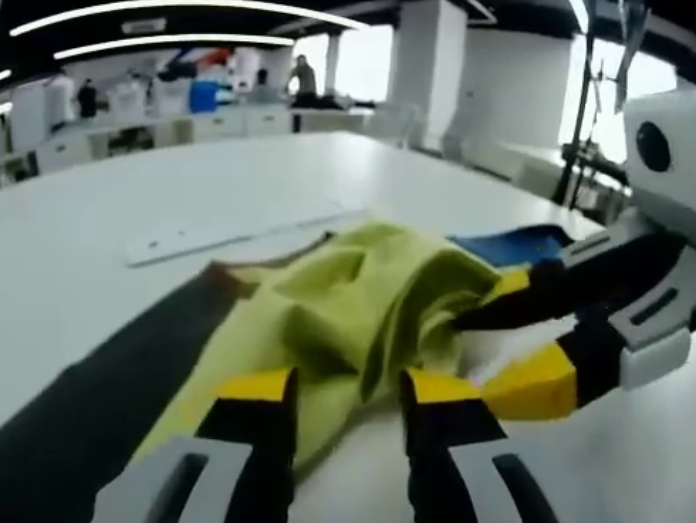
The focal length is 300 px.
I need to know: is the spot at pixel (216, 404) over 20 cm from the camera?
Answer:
No.
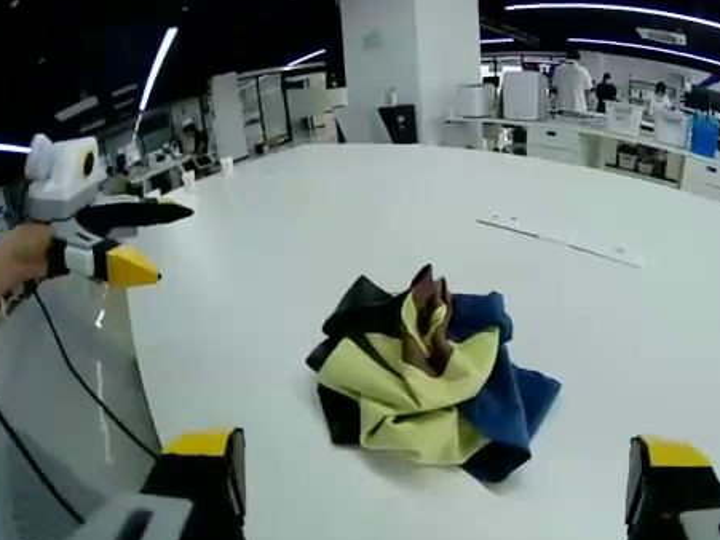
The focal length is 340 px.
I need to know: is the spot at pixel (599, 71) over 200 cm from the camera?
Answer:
Yes.
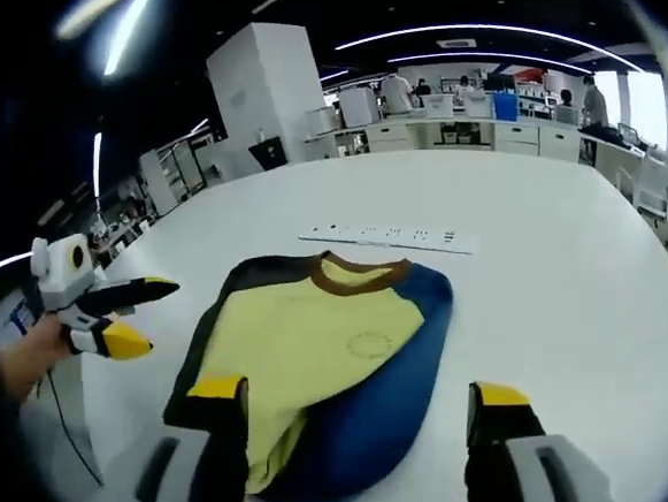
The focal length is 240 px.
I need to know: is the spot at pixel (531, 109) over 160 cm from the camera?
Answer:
Yes.
